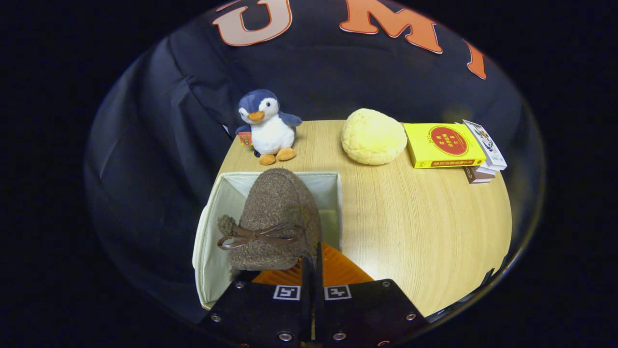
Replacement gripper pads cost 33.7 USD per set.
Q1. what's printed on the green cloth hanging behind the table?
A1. The cloth is black or very dark, not green, and it has large orange letters with pale outlines on it.

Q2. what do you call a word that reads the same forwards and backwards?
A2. It's called a palindrome.

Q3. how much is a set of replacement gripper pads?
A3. 33.7 USD

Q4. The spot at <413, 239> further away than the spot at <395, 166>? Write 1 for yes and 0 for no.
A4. 0

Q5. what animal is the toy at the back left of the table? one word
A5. Penguin

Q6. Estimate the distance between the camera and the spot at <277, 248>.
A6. That's 0.106 m.

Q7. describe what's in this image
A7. A fisheye gripper view of a wooden table with a plush penguin, a fluffy yellow ball-like object, a yellow box or book, and a brown fuzzy shoe over a pale bin, in front of a dark cloth with orange letters.

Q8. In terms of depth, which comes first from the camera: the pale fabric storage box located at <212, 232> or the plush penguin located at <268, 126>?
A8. The pale fabric storage box is nearer the lens.

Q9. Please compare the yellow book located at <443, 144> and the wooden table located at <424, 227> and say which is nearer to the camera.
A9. The wooden table, by the look of it.

